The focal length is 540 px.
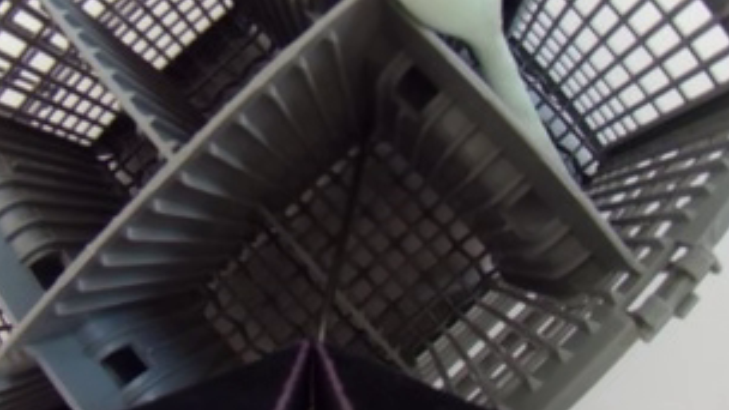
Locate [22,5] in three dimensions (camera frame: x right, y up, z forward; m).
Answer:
(-0.096, 0.058, 0.126)

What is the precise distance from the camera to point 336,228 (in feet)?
0.656

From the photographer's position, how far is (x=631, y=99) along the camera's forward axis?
0.664 feet

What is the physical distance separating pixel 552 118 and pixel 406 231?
2.88 inches

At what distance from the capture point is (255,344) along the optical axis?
0.198 m

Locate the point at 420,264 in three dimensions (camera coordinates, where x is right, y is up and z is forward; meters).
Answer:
(0.021, -0.022, 0.199)

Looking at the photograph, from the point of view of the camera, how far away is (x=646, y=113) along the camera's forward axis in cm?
20.2

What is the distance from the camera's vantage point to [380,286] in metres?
0.199

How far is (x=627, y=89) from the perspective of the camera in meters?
0.203

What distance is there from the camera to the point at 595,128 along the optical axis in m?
0.204

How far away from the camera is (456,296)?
0.199m
